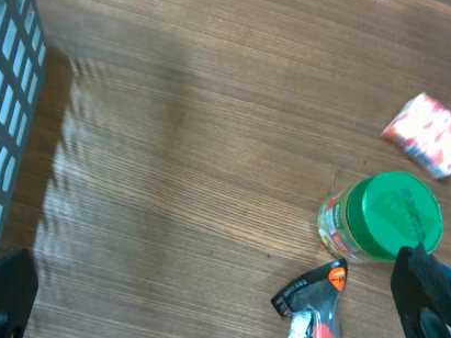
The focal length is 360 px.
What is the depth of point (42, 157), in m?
0.325
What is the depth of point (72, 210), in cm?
31.3
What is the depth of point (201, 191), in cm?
33.5
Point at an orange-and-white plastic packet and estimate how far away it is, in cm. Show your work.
Position in the image: (426, 130)
Opposite edges: (413, 157), (450, 111)
Apparent span = sqrt((450 - 413)^2 + (157 - 111)^2) = 59 px
True span: about 6.0 cm
Depth = focal length * true span / apparent span = 360 * 6.0 / 59 = 36.6 cm
